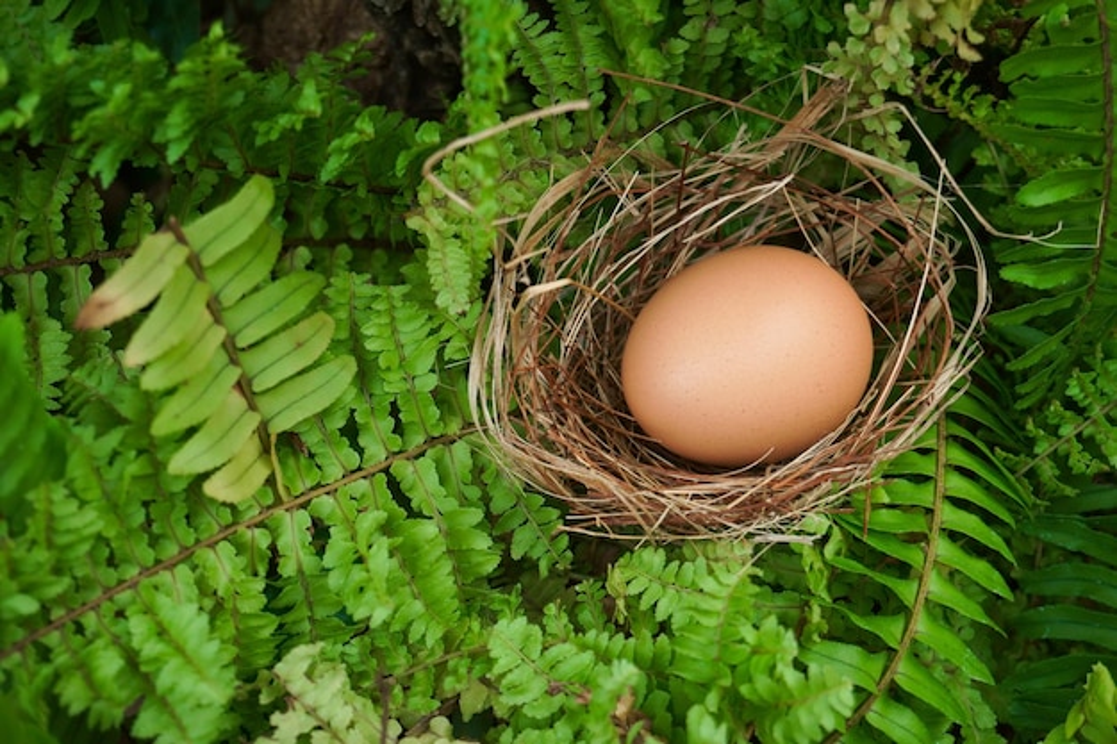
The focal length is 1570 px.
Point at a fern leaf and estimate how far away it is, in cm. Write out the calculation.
Pixel: (197, 338)
Opposite edges: (197, 220), (254, 491)
Apparent span = sqrt((254 - 197)**2 + (491 - 220)**2) = 277 px
True span ~ 5.8 cm
Distance = focal length * true span / apparent span = 1570 * 5.8 / 277 = 32.9 cm
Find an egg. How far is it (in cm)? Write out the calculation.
Pixel: (748, 357)
Opposite edges: (625, 400), (868, 314)
Apparent span = sqrt((868 - 625)**2 + (400 - 314)**2) = 258 px
True span ~ 6.0 cm
Distance = focal length * true span / apparent span = 1570 * 6.0 / 258 = 36.5 cm
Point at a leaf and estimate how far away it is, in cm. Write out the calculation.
Pixel: (134, 282)
Opposite edges: (79, 329), (179, 243)
Apparent span = sqrt((179 - 79)**2 + (329 - 243)**2) = 132 px
True span ~ 2.6 cm
Distance = focal length * true span / apparent span = 1570 * 2.6 / 132 = 30.9 cm
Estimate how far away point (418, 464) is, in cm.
36.3
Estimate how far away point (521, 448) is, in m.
0.378
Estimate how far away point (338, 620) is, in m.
0.357
